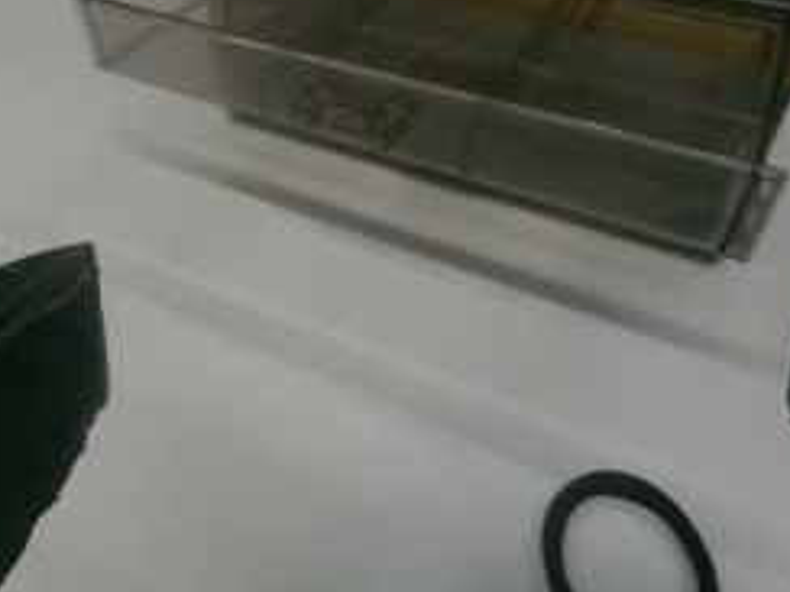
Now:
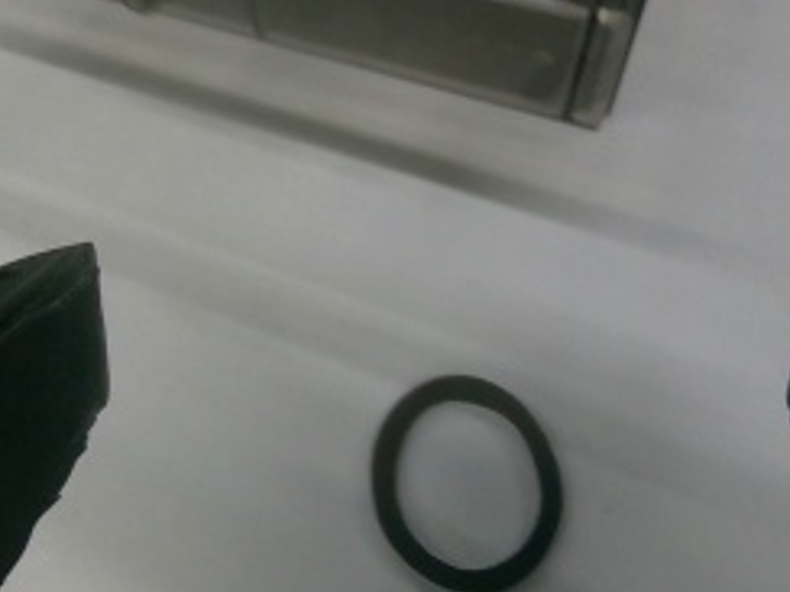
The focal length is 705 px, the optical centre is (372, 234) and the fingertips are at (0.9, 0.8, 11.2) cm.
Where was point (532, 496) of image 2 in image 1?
[689, 587]
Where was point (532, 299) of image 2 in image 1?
[670, 412]
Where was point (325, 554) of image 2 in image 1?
out of view
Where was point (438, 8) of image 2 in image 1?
[625, 158]
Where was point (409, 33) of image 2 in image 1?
[596, 177]
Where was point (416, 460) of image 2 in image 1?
[577, 547]
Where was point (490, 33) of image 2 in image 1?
[666, 180]
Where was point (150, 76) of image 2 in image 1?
[319, 205]
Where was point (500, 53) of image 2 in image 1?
[671, 195]
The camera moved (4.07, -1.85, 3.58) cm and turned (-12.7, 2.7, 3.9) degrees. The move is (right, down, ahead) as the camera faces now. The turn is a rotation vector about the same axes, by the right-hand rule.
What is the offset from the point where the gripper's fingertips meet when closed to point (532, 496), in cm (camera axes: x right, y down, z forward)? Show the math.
Match in image 1: (689, 587)
Lens distortion: small
Corrected for the turn = (689, 587) rotated by (12.7, -2.7, -3.9) degrees = (644, 385)
Parallax in x = 644 - 532 = 112 px
Pixels from centre = 644 - 372 = 272 px
Depth = (focal length × move right - pixels from centre × move ahead) / parallax = (705 × 4.07 - 272 × 3.58) / 112 = (2869.35 - 973.76) / 112 = 1895.59 / 112 = 16.9 cm
Right of the camera = (x - centre x) × depth / focal length = (532 - 372) × 16.9 / 705 = 3.8 cm
Down from the camera = (y - centre y) × depth / focal length = (496 - 234) × 16.9 / 705 = 6.3 cm
Offset = (right, down, depth) - fingertips = (3.8, 6.3, 16.9) - (0.9, 0.8, 11.2) = (2.9, 5.5, 5.7) cm
Between the fingers? no
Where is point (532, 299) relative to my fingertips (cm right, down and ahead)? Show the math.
Match in image 1: (670, 412)
Lens distortion: small
Corrected for the turn = (670, 412) rotated by (12.7, -2.7, -3.9) degrees = (630, 232)
Parallax in x = 630 - 532 = 98 px
Pixels from centre = 630 - 372 = 258 px
Depth = (focal length × move right - pixels from centre × move ahead) / parallax = (705 × 4.07 - 258 × 3.58) / 98 = (2869.35 - 923.64) / 98 = 1945.71 / 98 = 19.9 cm
Right of the camera = (x - centre x) × depth / focal length = (532 - 372) × 19.9 / 705 = 4.5 cm
Down from the camera = (y - centre y) × depth / focal length = (299 - 234) × 19.9 / 705 = 1.8 cm
Offset = (right, down, depth) - fingertips = (4.5, 1.8, 19.9) - (0.9, 0.8, 11.2) = (3.6, 1.0, 8.7) cm
Between the fingers? no
